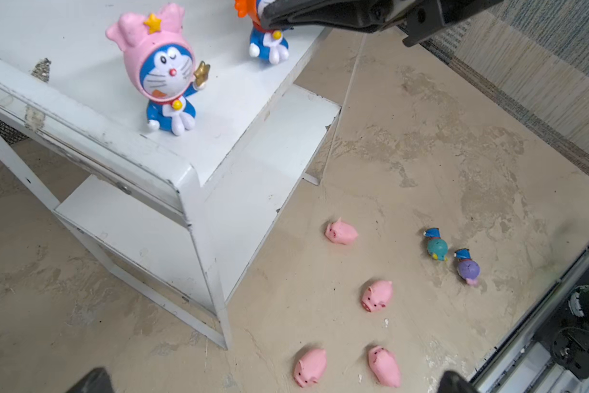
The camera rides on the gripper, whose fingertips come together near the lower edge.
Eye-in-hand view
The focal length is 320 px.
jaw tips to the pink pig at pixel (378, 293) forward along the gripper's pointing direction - 287 mm
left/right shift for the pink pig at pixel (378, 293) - 144 mm to the right
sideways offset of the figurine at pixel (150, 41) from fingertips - 49 mm to the left
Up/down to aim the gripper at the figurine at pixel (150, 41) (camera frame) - up
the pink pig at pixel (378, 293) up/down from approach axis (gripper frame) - 217 mm down
